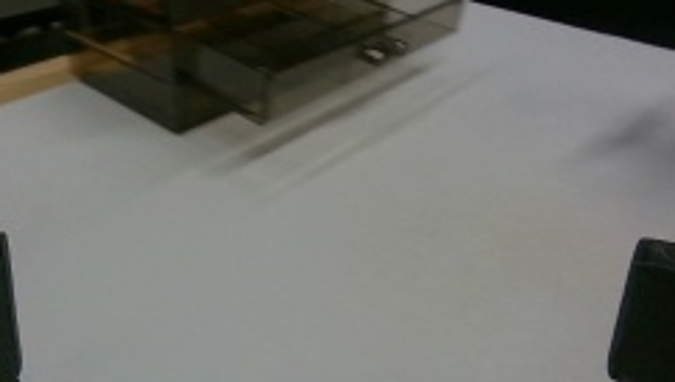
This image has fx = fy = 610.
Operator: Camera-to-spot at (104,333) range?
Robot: approximately 24.5 cm
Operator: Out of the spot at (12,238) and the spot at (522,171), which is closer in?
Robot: the spot at (12,238)
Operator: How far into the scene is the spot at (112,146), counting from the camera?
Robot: approximately 37.3 cm
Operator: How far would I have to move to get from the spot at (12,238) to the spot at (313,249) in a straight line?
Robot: approximately 15.5 cm
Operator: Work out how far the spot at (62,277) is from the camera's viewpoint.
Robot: approximately 27.0 cm
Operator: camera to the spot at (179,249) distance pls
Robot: approximately 29.7 cm
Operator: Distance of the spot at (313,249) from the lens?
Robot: approximately 30.9 cm
